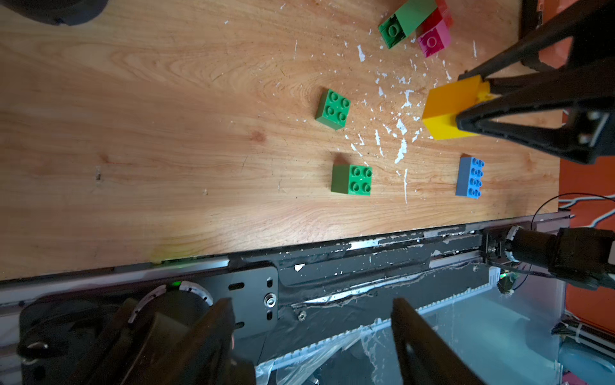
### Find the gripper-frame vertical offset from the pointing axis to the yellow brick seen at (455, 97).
up: 7 centimetres

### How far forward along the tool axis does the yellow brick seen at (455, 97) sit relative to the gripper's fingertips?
about 14 centimetres

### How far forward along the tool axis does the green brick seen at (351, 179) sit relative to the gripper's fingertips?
about 15 centimetres

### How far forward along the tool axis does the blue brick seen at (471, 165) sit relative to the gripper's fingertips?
about 27 centimetres

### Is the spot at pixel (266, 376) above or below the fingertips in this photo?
below

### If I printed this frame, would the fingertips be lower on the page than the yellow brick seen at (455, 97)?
yes

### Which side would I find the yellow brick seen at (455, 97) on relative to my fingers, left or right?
right

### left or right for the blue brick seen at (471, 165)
right

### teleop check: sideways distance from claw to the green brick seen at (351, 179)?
right: 4 centimetres

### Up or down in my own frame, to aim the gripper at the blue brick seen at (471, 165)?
down

